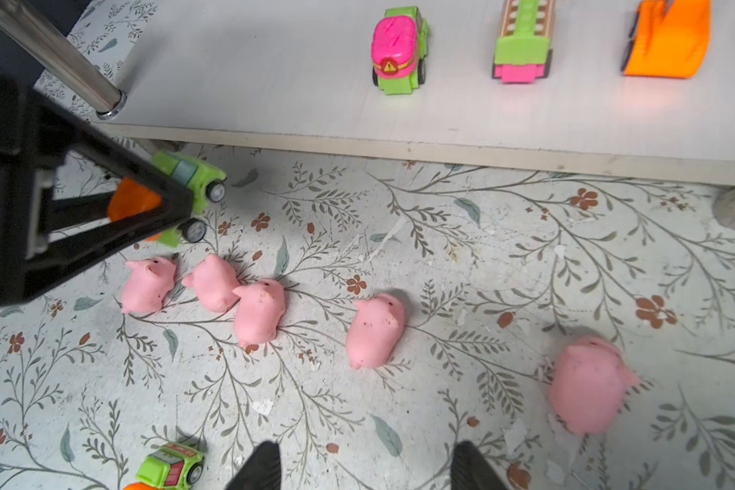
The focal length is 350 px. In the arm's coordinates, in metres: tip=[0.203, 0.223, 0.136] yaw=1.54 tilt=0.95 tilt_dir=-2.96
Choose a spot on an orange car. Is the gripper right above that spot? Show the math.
Orange car: at (671, 30)
Where the gripper would land: (423, 450)
Gap right in the picture ≈ 0.137 m
Gap up in the picture ≈ 0.160 m
Picture right, in the arm's axes = (cos(yaw), sin(yaw)) = (cos(1.54), sin(1.54)) = (0.031, 1.000)
Picture up, in the arm's axes = (-sin(yaw), cos(yaw)) = (-1.000, 0.031)
Move = gap right * picture right + gap up * picture up = 0.137 * (0.031, 1.000) + 0.160 * (-1.000, 0.031) = (-0.156, 0.142) m
New position = tip + move = (0.203, 0.223) + (-0.156, 0.142) = (0.047, 0.365) m
Length of the move = sqrt((-0.156)^2 + 0.142^2) = 0.211 m
Lined up (within 0.02 m)? 0.211 >= 0.02, so no
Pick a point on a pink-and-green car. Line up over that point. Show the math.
Pink-and-green car: at (403, 30)
Where the gripper would land: (423, 450)
Gap right in the picture ≈ 0.018 m (measured parallel to the ground, though from here the point appears left of the landing spot)
Gap up in the picture ≈ 0.195 m
Picture right, in the arm's axes = (cos(yaw), sin(yaw)) = (cos(1.54), sin(1.54)) = (0.031, 1.000)
Picture up, in the arm's axes = (-sin(yaw), cos(yaw)) = (-1.000, 0.031)
Move = gap right * picture right + gap up * picture up = 0.018 * (0.031, 1.000) + 0.195 * (-1.000, 0.031) = (-0.194, 0.024) m
New position = tip + move = (0.203, 0.223) + (-0.194, 0.024) = (0.009, 0.247) m
Length of the move = sqrt((-0.194)^2 + 0.024^2) = 0.195 m
Lined up before the move (within 0.02 m)? 0.195 >= 0.02, so no
